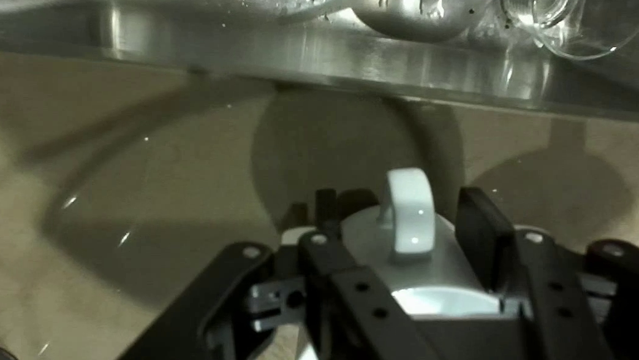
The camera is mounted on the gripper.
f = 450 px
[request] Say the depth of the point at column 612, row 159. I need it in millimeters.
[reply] 201 mm.
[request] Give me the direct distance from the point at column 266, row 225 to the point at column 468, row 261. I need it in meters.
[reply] 0.095 m.
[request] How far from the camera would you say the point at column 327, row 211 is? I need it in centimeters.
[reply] 14.8 cm.
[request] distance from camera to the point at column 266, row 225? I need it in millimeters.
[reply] 211 mm.
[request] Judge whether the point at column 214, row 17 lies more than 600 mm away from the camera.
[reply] No.
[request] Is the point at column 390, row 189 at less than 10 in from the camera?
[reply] Yes.
